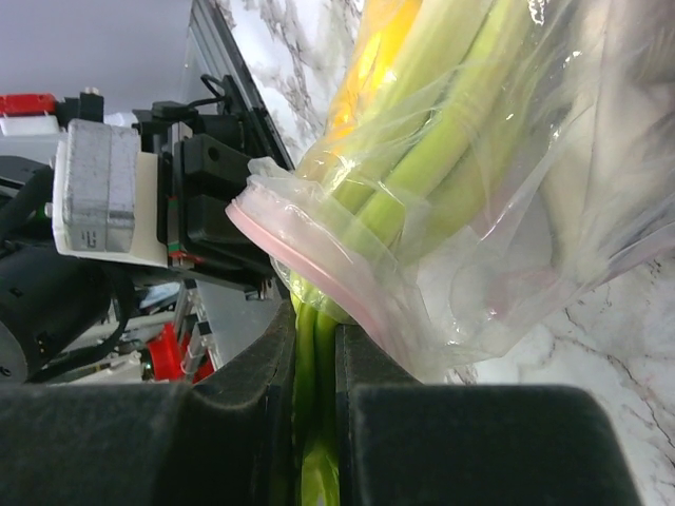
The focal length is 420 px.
### The green stalk at column 443, row 158 is how far from the camera? A rough figure will do. Write numbers in words.
fifteen centimetres

### At what distance from the camera does point column 488, row 139 appear? A rough figure will do. Write numbers in words.
sixteen centimetres

### How far apart, point to point, are the green stalk at column 443, row 158 and point column 370, row 224? A rough figure will do. Write numbers in words.
four centimetres

